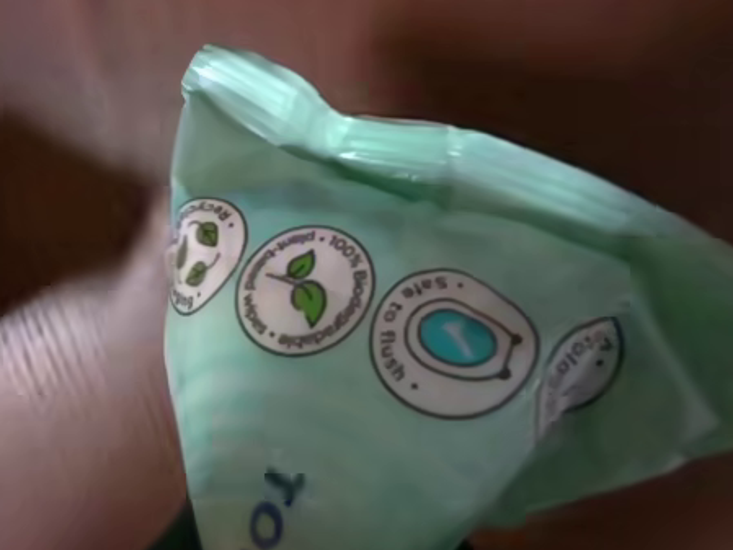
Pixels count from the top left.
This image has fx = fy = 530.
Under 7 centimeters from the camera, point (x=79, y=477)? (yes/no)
No
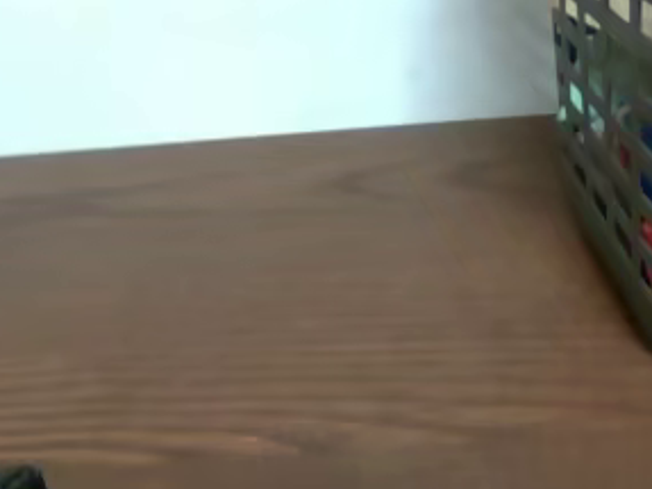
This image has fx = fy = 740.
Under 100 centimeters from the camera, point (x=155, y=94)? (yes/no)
Yes
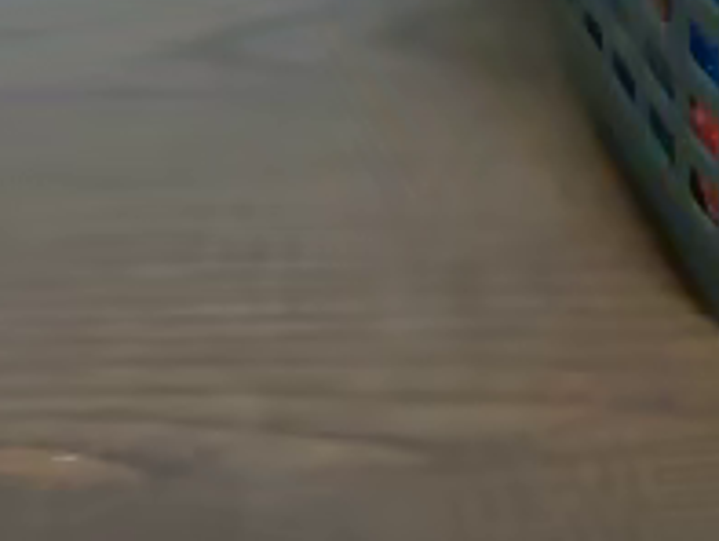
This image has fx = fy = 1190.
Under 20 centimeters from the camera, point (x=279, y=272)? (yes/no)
No
